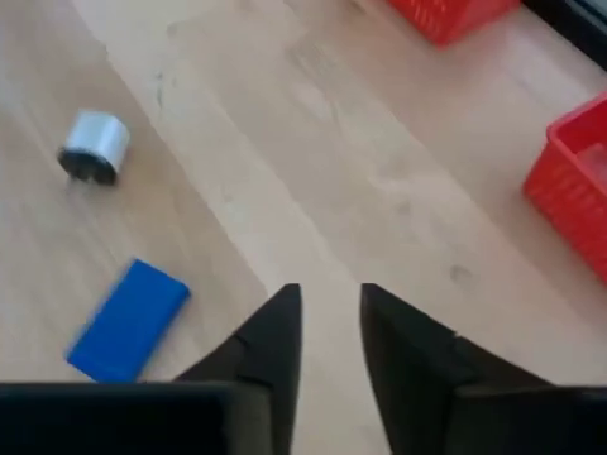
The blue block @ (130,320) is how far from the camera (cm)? 20.5 centimeters
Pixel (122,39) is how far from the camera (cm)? 30.2 centimeters
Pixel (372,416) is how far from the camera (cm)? 20.3 centimeters
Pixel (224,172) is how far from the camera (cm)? 25.8 centimeters
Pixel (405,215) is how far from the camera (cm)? 24.9 centimeters
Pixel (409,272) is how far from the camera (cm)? 23.4 centimeters
